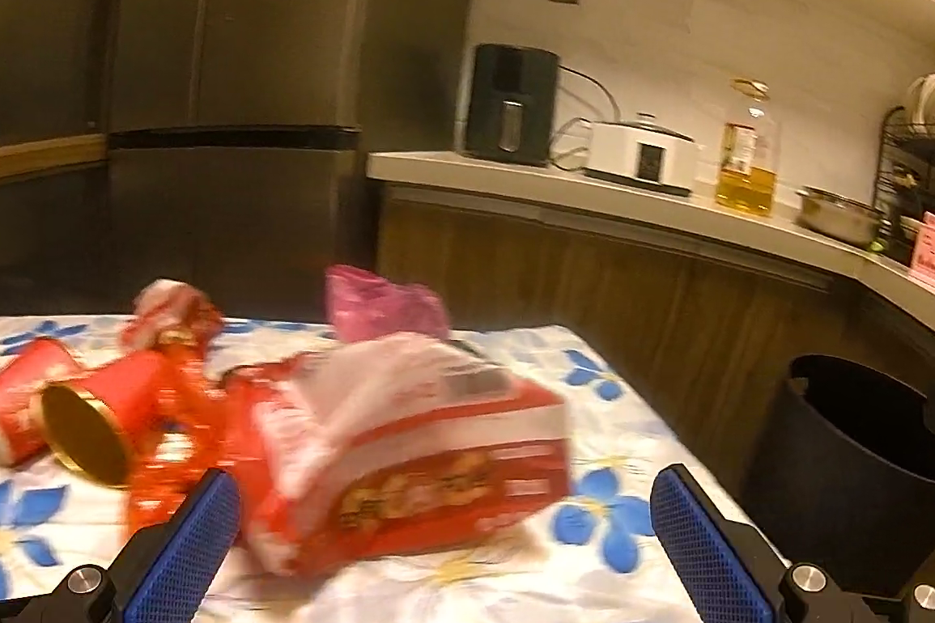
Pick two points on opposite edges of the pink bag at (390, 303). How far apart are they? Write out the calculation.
Actual size ≈ 9.9 cm
Opposite edges: (327, 303), (441, 303)
Apparent size = 441 − 327 = 114 px
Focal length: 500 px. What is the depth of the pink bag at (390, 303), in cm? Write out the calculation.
Depth = focal length × actual size ÷ apparent size = 500 × 9.9 ÷ 114 = 43.4 cm
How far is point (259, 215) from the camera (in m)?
0.909
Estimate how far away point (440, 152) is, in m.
1.201
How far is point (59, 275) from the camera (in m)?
1.049
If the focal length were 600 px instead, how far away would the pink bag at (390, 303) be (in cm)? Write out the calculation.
Depth = focal length × actual size ÷ apparent size = 600 × 9.9 ÷ 114 = 52.1 cm
